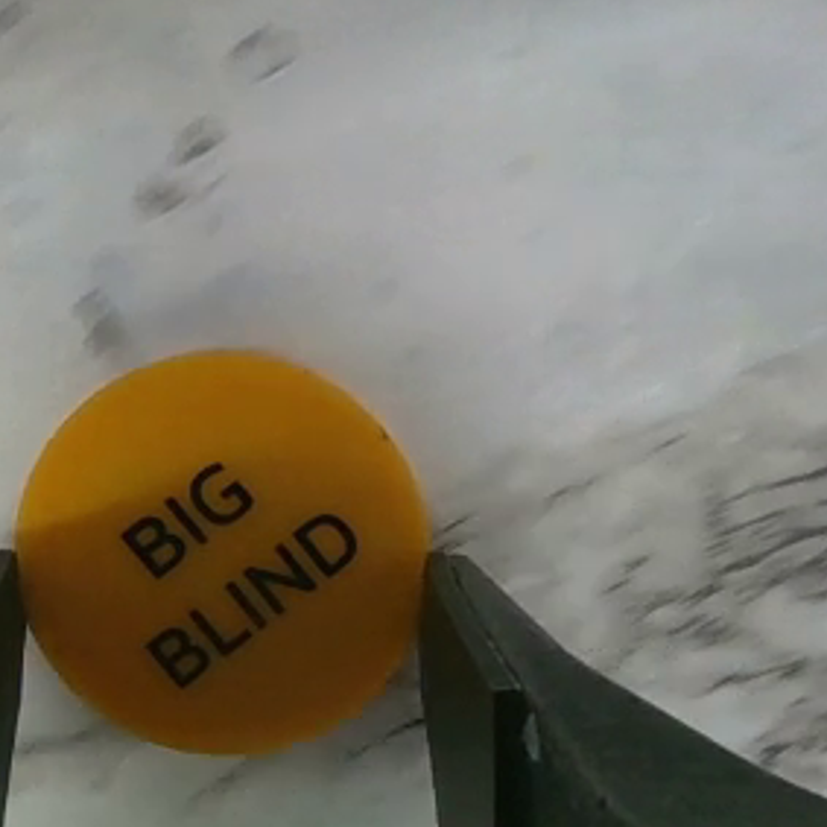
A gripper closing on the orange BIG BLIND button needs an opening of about 0.05 metres.
